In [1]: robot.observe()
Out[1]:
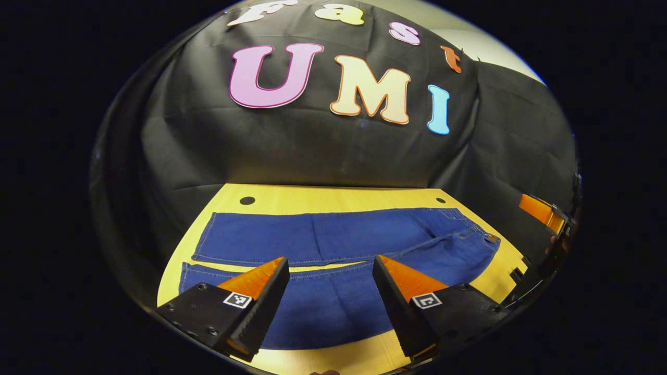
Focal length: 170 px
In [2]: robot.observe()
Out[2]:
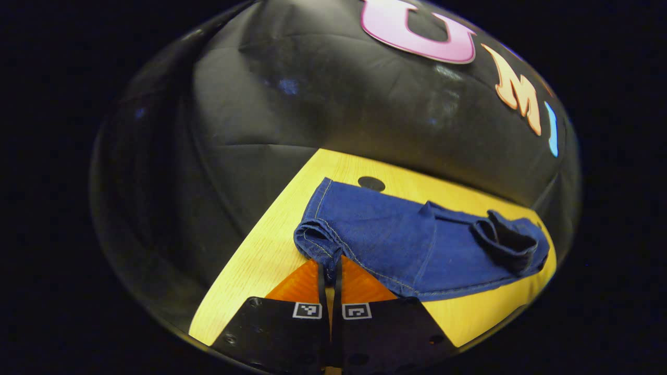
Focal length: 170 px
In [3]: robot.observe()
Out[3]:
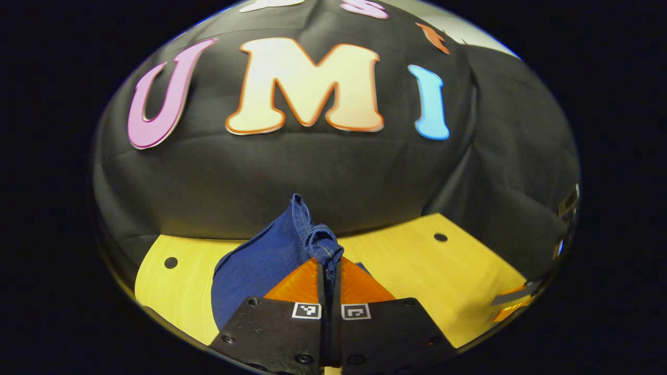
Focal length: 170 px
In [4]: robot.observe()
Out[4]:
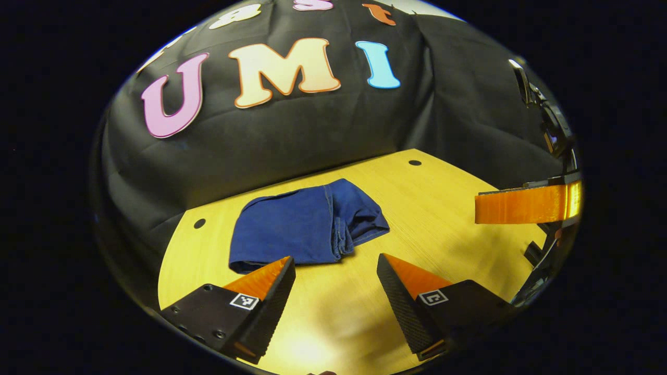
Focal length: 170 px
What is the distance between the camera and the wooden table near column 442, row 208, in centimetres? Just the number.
34.7
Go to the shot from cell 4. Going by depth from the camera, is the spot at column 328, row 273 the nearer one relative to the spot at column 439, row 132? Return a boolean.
True
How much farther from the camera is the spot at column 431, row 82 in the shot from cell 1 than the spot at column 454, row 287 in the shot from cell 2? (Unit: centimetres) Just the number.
36.3
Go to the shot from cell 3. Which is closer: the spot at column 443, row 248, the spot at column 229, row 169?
spot at column 229, row 169
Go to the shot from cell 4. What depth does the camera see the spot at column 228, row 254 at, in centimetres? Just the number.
31.3
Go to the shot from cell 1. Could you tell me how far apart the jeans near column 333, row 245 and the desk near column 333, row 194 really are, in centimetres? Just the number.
28.6
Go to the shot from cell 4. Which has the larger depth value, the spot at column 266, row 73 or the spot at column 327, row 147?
spot at column 327, row 147
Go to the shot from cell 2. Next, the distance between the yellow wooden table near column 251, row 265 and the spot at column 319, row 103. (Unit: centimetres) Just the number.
37.1
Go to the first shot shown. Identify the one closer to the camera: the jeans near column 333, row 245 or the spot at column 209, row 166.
jeans near column 333, row 245
